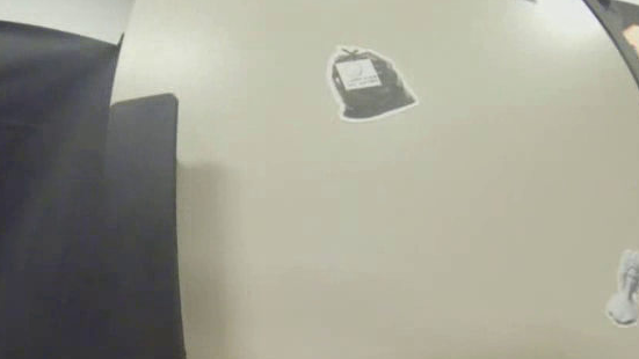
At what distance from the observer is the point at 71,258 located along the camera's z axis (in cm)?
78.8

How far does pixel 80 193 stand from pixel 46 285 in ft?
0.960

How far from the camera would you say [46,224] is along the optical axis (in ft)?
2.643

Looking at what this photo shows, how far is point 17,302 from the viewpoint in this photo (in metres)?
0.722

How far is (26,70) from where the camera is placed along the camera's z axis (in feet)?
2.302

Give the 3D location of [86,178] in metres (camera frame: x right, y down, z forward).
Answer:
(-0.608, -0.037, 0.859)

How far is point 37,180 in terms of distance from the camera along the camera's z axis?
0.862 m

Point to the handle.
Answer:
(145, 250)

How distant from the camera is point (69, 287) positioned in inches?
29.74

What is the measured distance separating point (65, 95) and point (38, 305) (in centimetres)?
66.5

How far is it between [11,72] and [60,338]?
0.785m

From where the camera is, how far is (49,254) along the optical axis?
786 millimetres

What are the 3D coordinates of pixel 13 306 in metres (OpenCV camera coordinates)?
(-0.842, 0.332, 0.716)

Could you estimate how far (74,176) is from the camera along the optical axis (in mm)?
857

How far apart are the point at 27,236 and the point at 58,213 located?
13.7 centimetres
